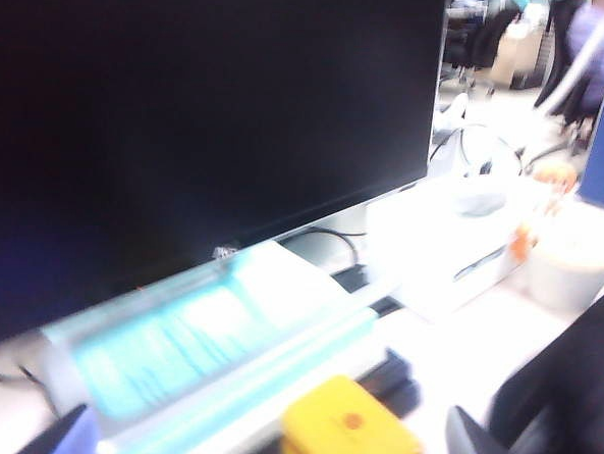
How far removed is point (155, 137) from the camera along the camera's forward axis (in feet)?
1.01

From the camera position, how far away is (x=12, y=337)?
11.68 inches

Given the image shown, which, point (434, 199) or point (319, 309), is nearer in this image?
point (319, 309)

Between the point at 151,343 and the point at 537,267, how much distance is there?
0.46m

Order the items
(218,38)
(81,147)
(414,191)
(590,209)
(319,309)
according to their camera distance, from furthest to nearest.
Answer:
(590,209) > (414,191) > (319,309) > (218,38) > (81,147)

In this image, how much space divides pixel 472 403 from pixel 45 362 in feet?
1.29

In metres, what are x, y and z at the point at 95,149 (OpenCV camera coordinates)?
(-0.126, -0.047, 0.287)

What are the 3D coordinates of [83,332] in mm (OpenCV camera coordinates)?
(-194, 93, 418)

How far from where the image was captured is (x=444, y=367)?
1.650ft

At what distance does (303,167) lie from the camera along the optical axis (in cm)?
39.9

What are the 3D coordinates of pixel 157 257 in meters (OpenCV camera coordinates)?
(-0.106, 0.022, 0.341)

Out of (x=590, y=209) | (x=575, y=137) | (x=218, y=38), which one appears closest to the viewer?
(x=218, y=38)

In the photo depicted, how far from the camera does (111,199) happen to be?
30.5 centimetres

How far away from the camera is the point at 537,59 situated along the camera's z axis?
390.5 centimetres

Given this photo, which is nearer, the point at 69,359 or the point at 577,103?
the point at 69,359

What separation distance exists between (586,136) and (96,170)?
119.39 inches

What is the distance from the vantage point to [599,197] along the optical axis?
220.4 centimetres

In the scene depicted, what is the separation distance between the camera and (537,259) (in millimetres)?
570

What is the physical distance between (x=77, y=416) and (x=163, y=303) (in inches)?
15.14

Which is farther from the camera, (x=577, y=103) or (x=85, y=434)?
(x=577, y=103)

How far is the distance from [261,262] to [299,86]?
217 millimetres

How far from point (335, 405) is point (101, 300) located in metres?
0.18

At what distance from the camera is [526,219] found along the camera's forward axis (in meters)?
0.60
